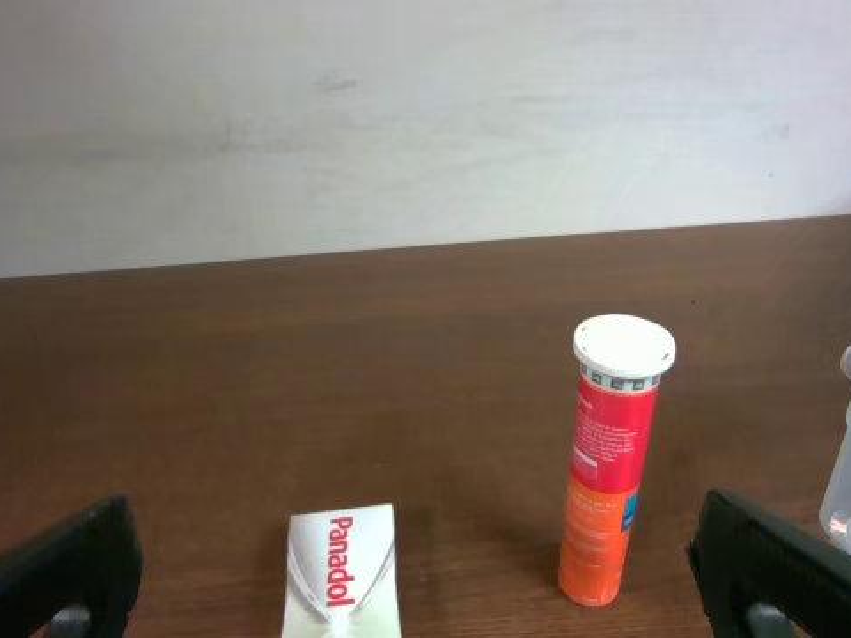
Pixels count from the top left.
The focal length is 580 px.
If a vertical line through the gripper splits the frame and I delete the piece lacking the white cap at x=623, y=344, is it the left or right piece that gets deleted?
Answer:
left
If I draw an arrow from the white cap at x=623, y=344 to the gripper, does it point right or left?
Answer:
left
